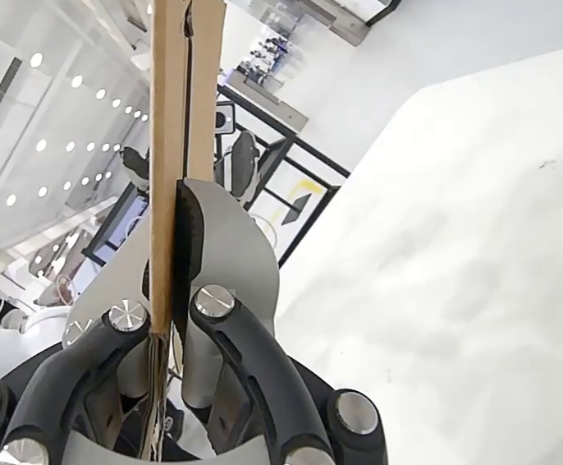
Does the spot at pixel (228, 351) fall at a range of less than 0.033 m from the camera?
No

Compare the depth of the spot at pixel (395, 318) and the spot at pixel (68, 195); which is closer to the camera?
The spot at pixel (395, 318)

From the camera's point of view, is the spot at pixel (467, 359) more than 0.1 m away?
Yes

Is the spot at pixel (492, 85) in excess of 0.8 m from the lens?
No

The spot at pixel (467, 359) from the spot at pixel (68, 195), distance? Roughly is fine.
6.55 m

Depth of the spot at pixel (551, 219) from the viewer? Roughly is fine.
0.33 m

